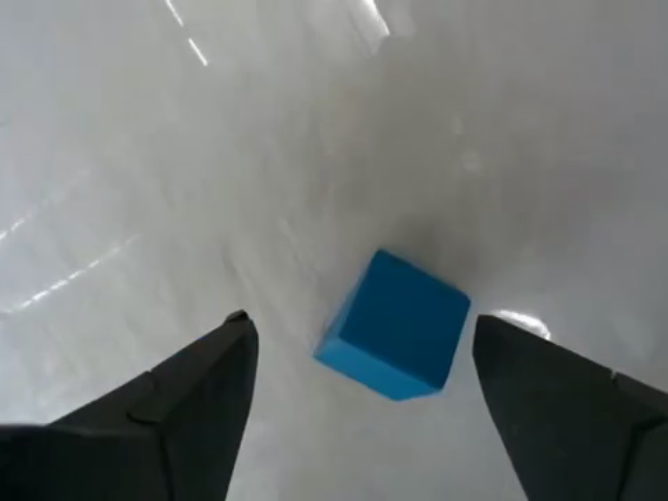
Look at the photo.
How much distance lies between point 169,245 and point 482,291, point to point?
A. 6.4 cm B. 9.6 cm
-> B
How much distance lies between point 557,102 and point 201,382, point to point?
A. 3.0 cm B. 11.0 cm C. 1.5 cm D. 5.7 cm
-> B
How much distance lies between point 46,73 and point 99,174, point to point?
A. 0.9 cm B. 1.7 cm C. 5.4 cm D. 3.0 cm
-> D
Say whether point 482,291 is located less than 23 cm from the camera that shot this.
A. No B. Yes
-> B
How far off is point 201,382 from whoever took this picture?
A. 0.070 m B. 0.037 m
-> A
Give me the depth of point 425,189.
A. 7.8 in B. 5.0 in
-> B
